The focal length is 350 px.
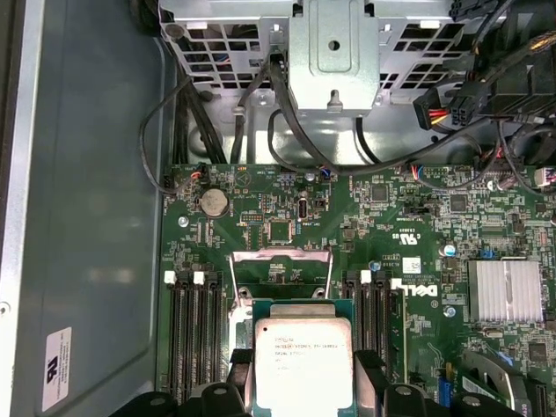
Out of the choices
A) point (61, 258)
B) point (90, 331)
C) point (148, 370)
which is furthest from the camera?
point (148, 370)

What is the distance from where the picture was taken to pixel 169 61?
0.268 m

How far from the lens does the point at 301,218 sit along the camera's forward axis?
25.4 centimetres

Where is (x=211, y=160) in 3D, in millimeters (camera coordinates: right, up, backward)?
(-53, 38, -277)

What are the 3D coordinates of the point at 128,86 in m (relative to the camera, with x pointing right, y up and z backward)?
(-0.089, 0.073, -0.208)

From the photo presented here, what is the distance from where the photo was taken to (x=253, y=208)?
0.260 m

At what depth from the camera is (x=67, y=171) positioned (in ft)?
0.491

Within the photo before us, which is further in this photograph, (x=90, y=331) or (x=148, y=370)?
(x=148, y=370)

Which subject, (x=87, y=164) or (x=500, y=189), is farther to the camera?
(x=500, y=189)

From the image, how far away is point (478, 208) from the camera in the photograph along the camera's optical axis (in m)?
0.257

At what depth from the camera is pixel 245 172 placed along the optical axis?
26.3 centimetres

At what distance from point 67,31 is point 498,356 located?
0.315 meters

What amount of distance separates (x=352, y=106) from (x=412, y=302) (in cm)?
14.9

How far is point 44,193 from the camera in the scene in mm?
134

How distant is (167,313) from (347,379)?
159mm

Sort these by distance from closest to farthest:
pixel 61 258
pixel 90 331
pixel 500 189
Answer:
pixel 61 258, pixel 90 331, pixel 500 189

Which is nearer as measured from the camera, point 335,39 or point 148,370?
point 335,39

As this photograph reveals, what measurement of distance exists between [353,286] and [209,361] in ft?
0.377

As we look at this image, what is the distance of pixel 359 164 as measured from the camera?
259 mm

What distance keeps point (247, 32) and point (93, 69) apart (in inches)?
3.47

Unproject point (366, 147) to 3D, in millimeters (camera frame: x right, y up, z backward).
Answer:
(68, 47, -268)

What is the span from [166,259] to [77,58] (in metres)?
0.146

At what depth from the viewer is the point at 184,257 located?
0.257 metres
